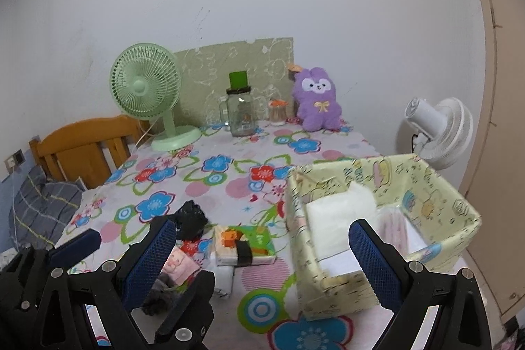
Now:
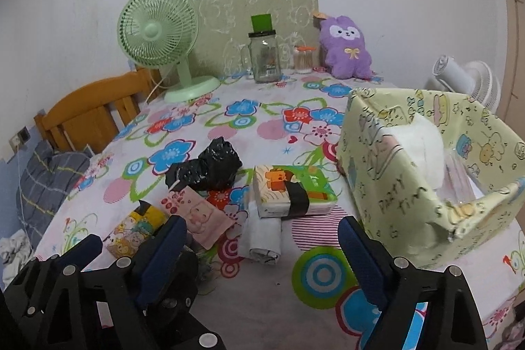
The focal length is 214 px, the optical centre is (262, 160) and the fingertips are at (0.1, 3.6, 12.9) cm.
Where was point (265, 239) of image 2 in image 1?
[220, 281]
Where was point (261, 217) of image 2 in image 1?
[218, 264]
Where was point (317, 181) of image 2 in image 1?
[262, 239]
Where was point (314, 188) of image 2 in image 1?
[258, 245]
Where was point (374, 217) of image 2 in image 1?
[297, 271]
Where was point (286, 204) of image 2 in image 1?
[234, 257]
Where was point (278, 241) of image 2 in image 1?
[230, 283]
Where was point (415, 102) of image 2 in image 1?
[352, 172]
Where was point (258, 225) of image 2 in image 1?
[215, 270]
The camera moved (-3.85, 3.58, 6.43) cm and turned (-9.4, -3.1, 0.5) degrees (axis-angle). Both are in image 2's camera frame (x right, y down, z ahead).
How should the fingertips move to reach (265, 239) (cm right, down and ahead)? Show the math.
In image 1: (220, 281)
Lens distortion: too large to triangulate
Depth by eye ≈ 16.7 cm
Right of the camera ≈ 0.3 cm
Down from the camera ≈ 6.4 cm
From the fingertips = (right, down, depth) − fingertips = (0.3, 6.4, 16.7) − (0.1, 3.6, 12.9) = (0.2, 2.8, 3.8) cm
Between the fingers? no
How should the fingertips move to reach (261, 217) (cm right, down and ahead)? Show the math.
In image 1: (218, 264)
Lens distortion: too large to triangulate
Depth by eye ≈ 18.4 cm
Right of the camera = (x − centre x) × depth / focal length = (261 − 262) × 18.4 / 214 = -0.1 cm
Down from the camera = (y − centre y) × depth / focal length = (217 − 160) × 18.4 / 214 = 4.9 cm
From the fingertips = (right, down, depth) − fingertips = (-0.1, 4.9, 18.4) − (0.1, 3.6, 12.9) = (-0.2, 1.3, 5.5) cm
Between the fingers? no
